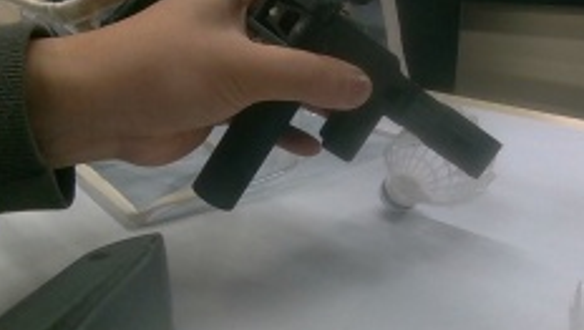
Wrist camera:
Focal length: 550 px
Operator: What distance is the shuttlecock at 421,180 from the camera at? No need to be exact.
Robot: I'd estimate 31 centimetres.
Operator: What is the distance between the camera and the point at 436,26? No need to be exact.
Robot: Somewhere near 129 centimetres.
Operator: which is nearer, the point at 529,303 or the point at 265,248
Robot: The point at 529,303.
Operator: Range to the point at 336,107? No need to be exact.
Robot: It's roughly 24 centimetres from the lens.
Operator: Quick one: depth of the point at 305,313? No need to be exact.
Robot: That's 25 centimetres.
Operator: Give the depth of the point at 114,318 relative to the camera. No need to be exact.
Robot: I'd estimate 7 centimetres.
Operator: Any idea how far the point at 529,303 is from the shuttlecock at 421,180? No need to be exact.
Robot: Close to 10 centimetres.
